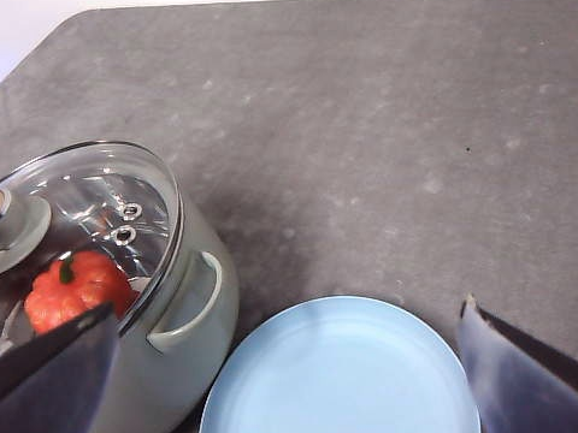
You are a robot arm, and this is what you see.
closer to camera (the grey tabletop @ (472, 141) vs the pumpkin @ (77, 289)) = The pumpkin
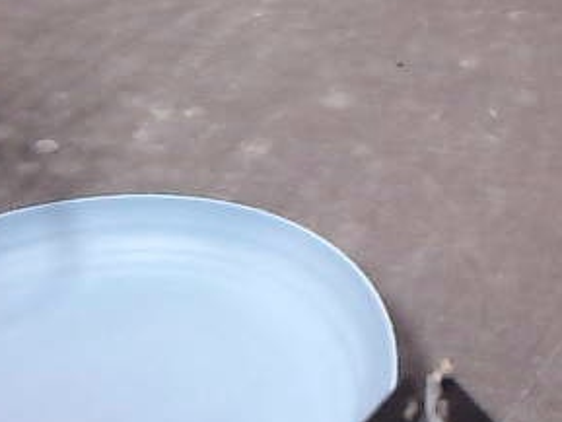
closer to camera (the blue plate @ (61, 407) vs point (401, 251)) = The blue plate @ (61, 407)
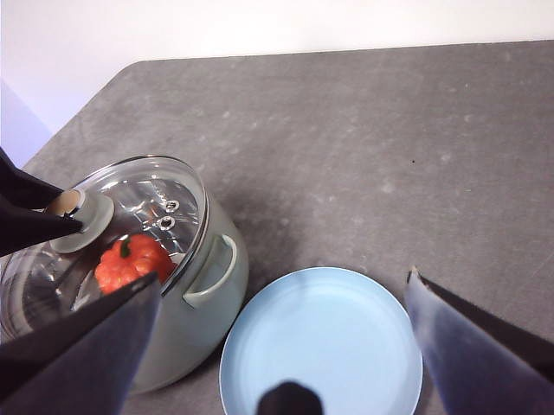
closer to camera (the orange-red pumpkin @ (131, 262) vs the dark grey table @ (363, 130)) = The orange-red pumpkin
